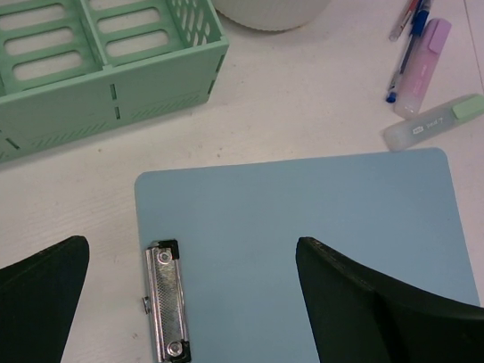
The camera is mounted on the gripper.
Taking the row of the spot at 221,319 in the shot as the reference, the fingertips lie above it.
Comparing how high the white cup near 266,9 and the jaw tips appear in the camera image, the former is higher.
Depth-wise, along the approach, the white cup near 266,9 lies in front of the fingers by 226 mm.
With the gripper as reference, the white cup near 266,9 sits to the right.
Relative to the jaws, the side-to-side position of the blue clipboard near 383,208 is 175 mm right.
